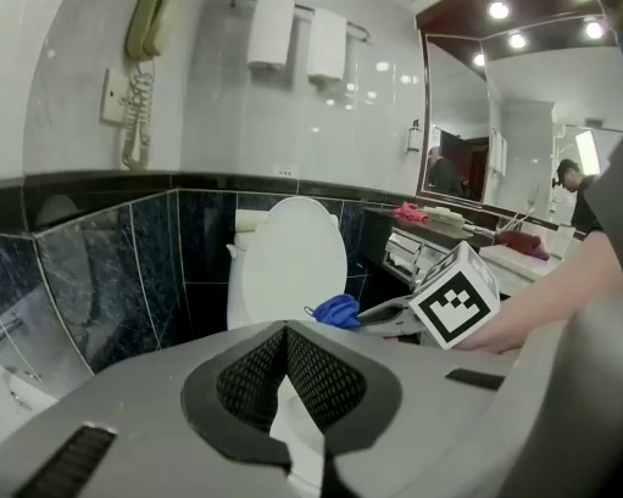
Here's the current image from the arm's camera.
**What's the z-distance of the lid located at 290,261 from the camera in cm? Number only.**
57

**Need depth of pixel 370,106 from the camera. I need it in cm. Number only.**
69

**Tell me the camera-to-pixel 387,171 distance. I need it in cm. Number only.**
84

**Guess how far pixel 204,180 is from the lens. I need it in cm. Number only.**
57

